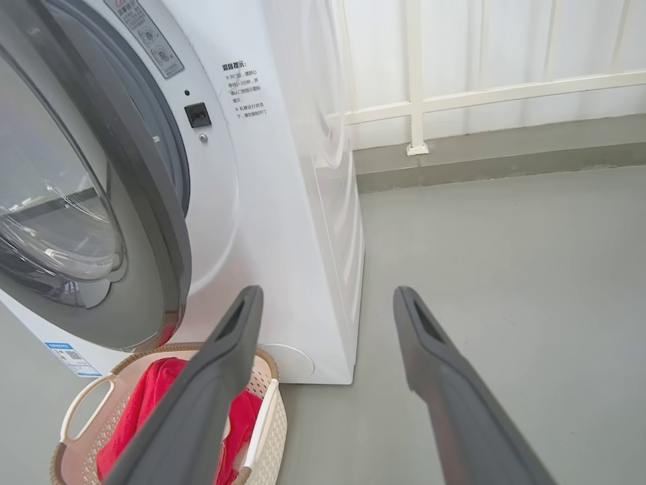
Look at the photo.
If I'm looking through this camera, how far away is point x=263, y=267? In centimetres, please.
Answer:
Roughly 41.8 cm.
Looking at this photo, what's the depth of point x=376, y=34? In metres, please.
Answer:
Maybe 1.038 m.
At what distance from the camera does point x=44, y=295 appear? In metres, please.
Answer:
The depth is 0.453 m.
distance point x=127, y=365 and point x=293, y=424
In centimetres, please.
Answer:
They're about 28.2 cm apart.
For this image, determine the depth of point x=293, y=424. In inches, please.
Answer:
Approximately 21.0 in.
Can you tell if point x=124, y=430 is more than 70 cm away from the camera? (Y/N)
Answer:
N
